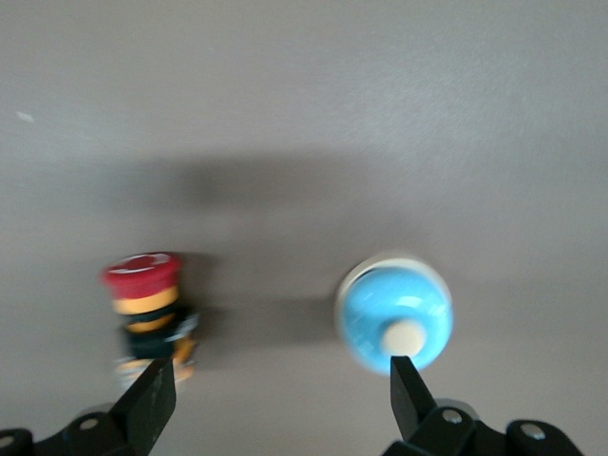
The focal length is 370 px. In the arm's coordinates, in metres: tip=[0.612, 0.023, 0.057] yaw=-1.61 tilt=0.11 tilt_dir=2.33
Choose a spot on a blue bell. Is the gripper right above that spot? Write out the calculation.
Blue bell: pixel (394, 318)
Spot straight below the gripper: (295, 308)
Error right in the picture ≈ 0.055 m
Error up in the picture ≈ 0.009 m, after correcting for the viewing angle (in raw pixels, the point is below the landing spot)
Picture right, in the arm's axes = (cos(yaw), sin(yaw)) = (cos(-1.61), sin(-1.61)) = (-0.039, -0.999)
Picture up, in the arm's axes = (-sin(yaw), cos(yaw)) = (0.999, -0.039)
Move = error right × picture right + error up × picture up = 0.055 × (-0.039, -0.999) + 0.009 × (0.999, -0.039) = (0.007, -0.055) m
New position = tip + move = (0.612, 0.023) + (0.007, -0.055) = (0.619, -0.032) m
Distance to move = √(0.007² + (-0.055)²) = 0.055 m
Lined up (within 0.02 m)? 0.055 ≥ 0.02, so no
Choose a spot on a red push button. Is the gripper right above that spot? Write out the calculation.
Red push button: pixel (147, 313)
Spot straight below the gripper: (295, 308)
Error right in the picture ≈ -0.077 m
Error up in the picture ≈ 0.008 m
Picture right, in the arm's axes = (cos(yaw), sin(yaw)) = (cos(-1.61), sin(-1.61)) = (-0.039, -0.999)
Picture up, in the arm's axes = (-sin(yaw), cos(yaw)) = (0.999, -0.039)
Move = error right × picture right + error up × picture up = -0.077 × (-0.039, -0.999) + 0.008 × (0.999, -0.039) = (0.011, 0.077) m
New position = tip + move = (0.612, 0.023) + (0.011, 0.077) = (0.623, 0.100) m
Distance to move = √(0.011² + 0.077²) = 0.078 m
Lined up (within 0.02 m)? 0.078 ≥ 0.02, so no
